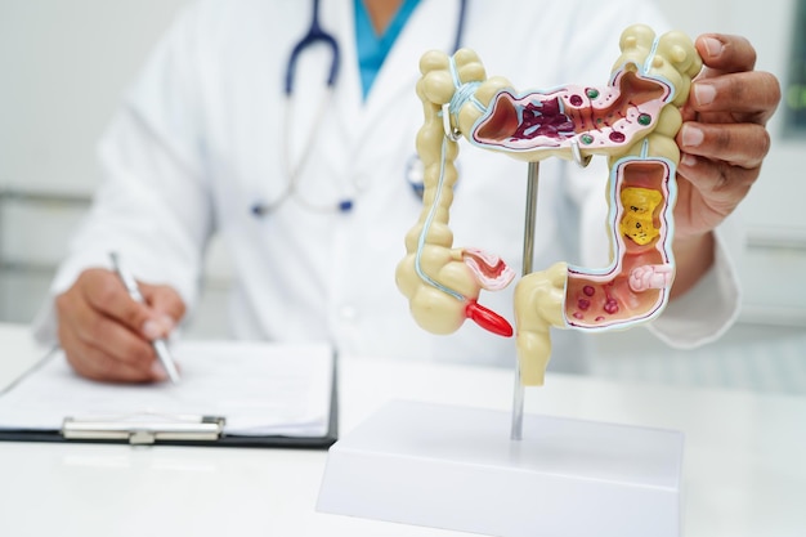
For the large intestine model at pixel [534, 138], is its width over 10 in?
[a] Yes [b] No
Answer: b
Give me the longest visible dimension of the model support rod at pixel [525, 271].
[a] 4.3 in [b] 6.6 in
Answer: b
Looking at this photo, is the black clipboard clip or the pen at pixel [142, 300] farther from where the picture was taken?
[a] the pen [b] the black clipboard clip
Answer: a
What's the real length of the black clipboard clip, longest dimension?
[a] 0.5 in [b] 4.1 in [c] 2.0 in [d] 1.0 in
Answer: b
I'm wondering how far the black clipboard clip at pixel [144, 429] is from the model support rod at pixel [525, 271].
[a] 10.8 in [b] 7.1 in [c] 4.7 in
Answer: a
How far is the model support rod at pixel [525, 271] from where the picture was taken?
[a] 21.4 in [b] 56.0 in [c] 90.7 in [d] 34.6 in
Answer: d
